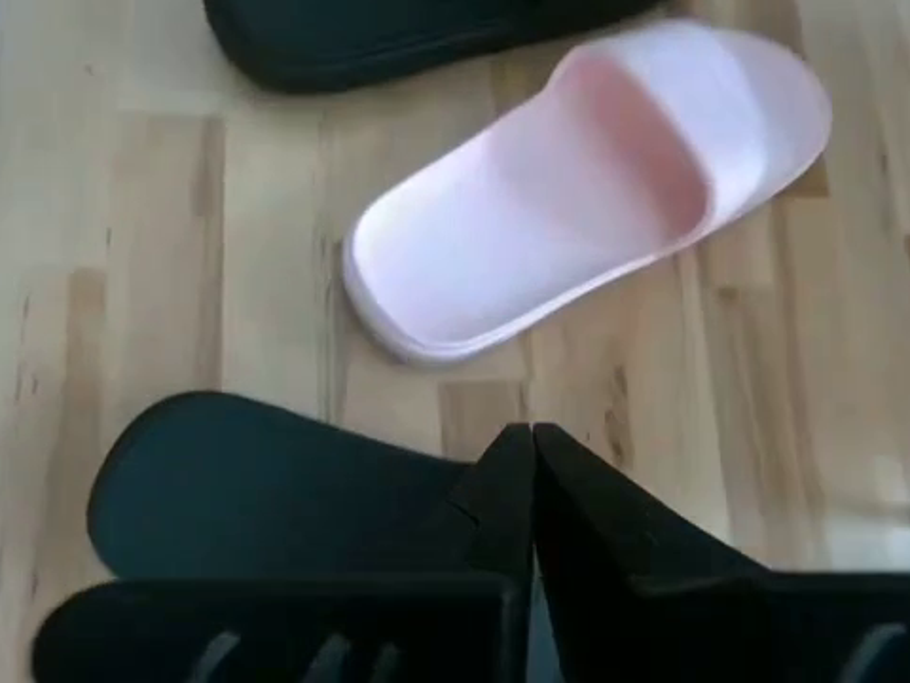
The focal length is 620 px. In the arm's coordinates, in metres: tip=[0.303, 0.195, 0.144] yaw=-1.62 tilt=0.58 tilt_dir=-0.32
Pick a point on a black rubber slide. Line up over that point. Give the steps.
Black rubber slide: pixel (309, 46)
Spot straight below the gripper: (443, 458)
Error right in the image ≈ -0.062 m
Error up in the image ≈ 0.165 m
Image right, in the arm's axes = (cos(yaw), sin(yaw)) = (cos(-1.62), sin(-1.62)) = (-0.049, -0.999)
Image up, in the arm's axes = (-sin(yaw), cos(yaw)) = (0.999, -0.049)
Move = error right · image right + error up · image up = -0.062 · (-0.049, -0.999) + 0.165 · (0.999, -0.049) = (0.168, 0.054) m
Goal = tip + move = (0.303, 0.195) + (0.168, 0.054) = (0.471, 0.249) m
Length of the move = √(0.168² + 0.054²) = 0.176 m
Lined up before the move (within 0.02 m)? 0.176 ≥ 0.02, so no
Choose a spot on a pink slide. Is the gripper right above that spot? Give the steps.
Pink slide: pixel (672, 126)
Spot straight below the gripper: (443, 458)
Error right in the image ≈ 0.080 m
Error up in the image ≈ 0.127 m
Image right, in the arm's axes = (cos(yaw), sin(yaw)) = (cos(-1.62), sin(-1.62)) = (-0.049, -0.999)
Image up, in the arm's axes = (-sin(yaw), cos(yaw)) = (0.999, -0.049)
Move = error right · image right + error up · image up = 0.080 · (-0.049, -0.999) + 0.127 · (0.999, -0.049) = (0.123, -0.086) m
Goal = tip + move = (0.303, 0.195) + (0.123, -0.086) = (0.426, 0.109) m
Length of the move = √(0.123² + (-0.086)²) = 0.150 m
Lined up (within 0.02 m)? 0.150 ≥ 0.02, so no
